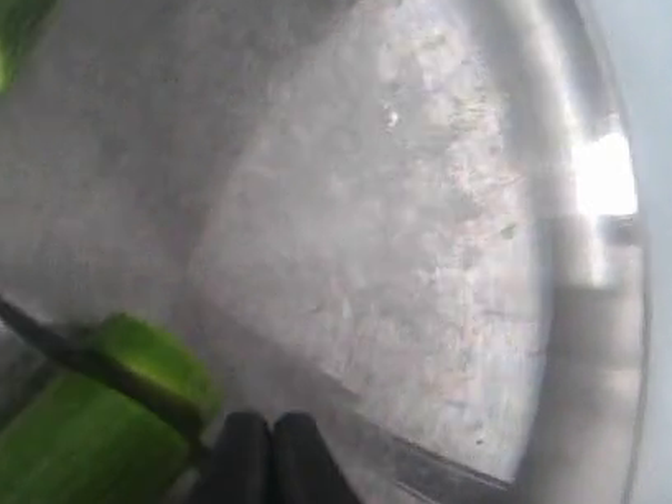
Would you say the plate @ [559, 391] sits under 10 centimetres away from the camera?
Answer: no
